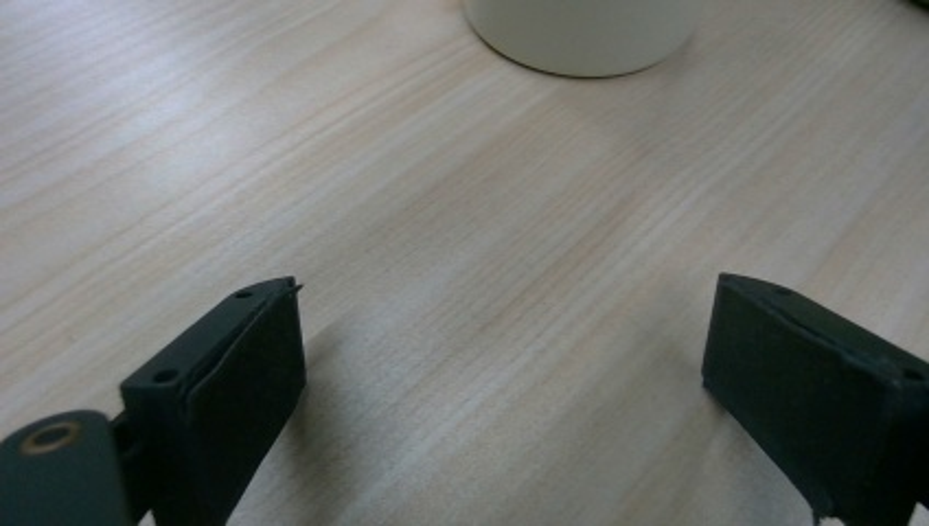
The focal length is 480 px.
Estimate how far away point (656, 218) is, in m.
0.121
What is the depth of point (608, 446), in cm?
9.5
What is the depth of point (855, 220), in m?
0.120
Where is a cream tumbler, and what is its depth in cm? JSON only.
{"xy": [581, 33], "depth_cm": 13.5}
